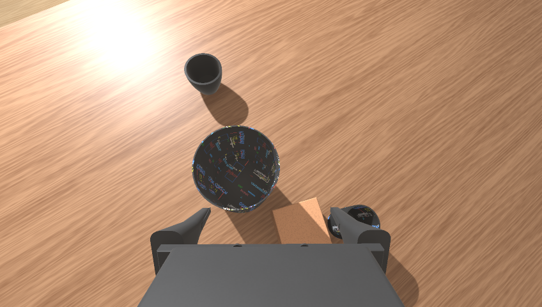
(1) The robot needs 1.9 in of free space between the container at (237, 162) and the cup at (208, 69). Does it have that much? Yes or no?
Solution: yes
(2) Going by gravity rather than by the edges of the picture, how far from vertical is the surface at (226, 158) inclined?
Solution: 2 deg
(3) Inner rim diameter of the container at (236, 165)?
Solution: 2.9 in
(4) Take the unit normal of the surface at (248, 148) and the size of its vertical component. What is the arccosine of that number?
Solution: 89 deg
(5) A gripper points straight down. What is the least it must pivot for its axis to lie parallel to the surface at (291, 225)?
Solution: 90 deg
